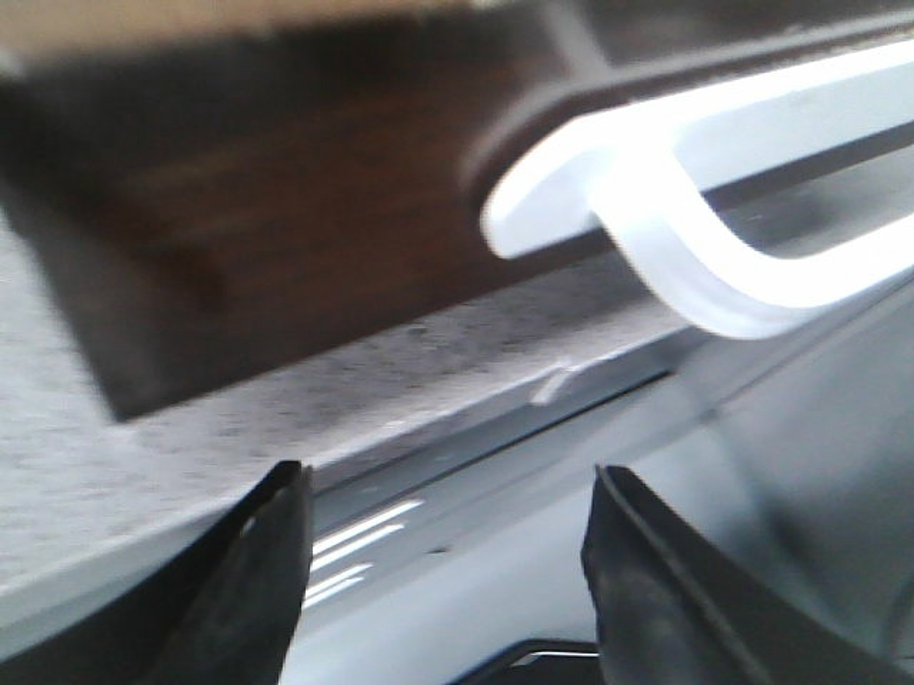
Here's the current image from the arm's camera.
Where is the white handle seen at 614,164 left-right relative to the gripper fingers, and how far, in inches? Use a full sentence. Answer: The side-to-side move that centers the gripper on the white handle seen at 614,164 is 0.8 inches right.
